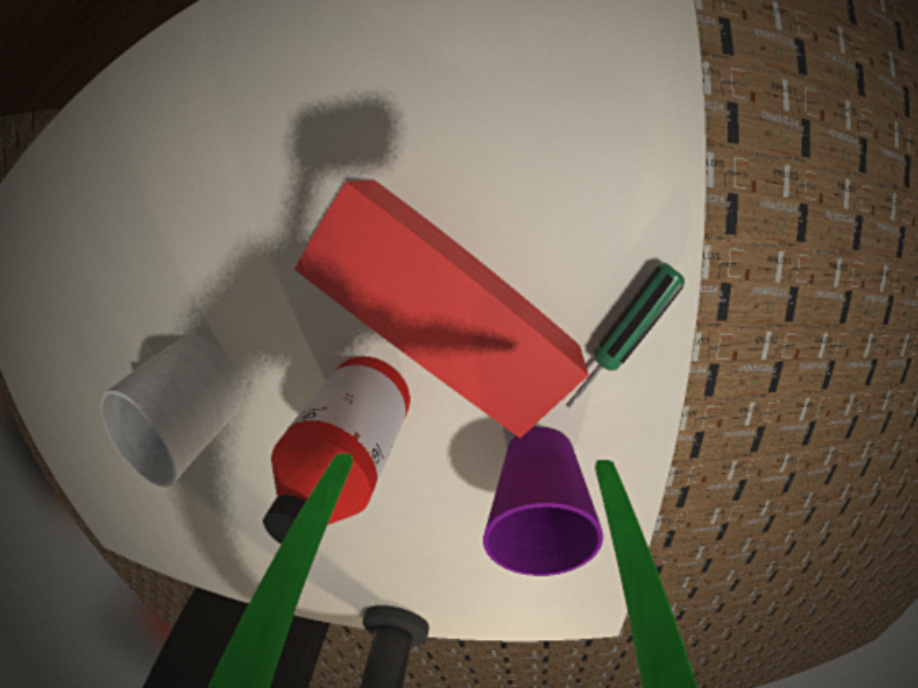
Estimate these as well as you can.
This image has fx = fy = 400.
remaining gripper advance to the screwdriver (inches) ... 4.5
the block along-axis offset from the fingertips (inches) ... 3.8
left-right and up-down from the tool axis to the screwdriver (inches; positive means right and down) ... 3.5, -0.4
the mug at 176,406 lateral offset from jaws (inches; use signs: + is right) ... -8.6
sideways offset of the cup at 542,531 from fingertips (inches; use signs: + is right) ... 1.6
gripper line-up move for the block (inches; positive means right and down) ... -0.9, -1.0
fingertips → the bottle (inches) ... 4.1
